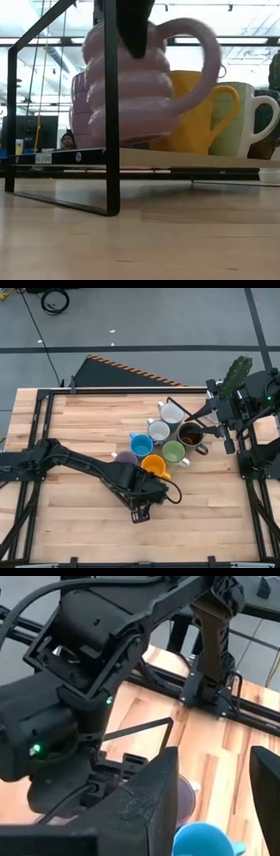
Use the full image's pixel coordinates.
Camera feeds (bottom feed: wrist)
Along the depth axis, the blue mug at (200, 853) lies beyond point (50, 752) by 166 millimeters.
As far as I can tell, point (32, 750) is 263 millimeters from the camera.
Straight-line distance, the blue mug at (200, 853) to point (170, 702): 420 millimeters.
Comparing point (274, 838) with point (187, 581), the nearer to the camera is point (274, 838).
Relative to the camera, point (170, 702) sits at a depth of 797 millimeters.
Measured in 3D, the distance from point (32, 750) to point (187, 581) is 233 millimeters.
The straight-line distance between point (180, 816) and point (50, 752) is 237 millimeters.
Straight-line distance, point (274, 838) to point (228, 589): 390 millimeters.
